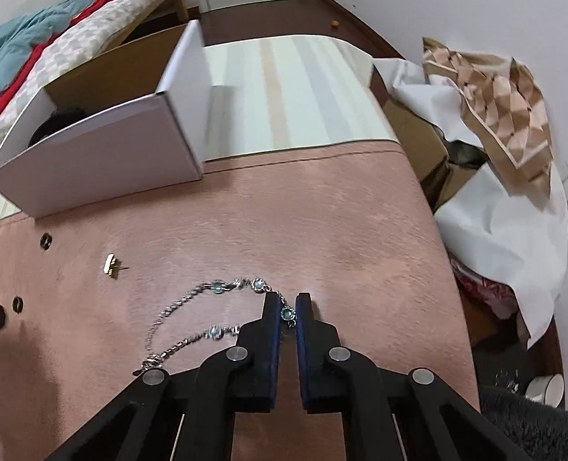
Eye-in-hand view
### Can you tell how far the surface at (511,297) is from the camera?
37.3 cm

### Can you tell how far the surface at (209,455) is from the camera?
3.7 cm

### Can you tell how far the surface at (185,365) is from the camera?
11.8 cm

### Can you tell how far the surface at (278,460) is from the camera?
9.4 cm

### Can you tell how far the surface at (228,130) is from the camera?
19.1 cm

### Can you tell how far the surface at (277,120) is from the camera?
19.3 cm

